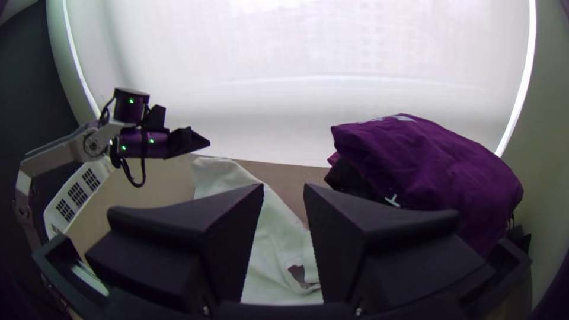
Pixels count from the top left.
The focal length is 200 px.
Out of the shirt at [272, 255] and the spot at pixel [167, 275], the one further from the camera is the shirt at [272, 255].
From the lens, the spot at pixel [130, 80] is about 0.603 metres away.
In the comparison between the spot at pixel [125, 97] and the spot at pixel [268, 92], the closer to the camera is the spot at pixel [125, 97].
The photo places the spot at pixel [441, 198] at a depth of 0.171 metres.
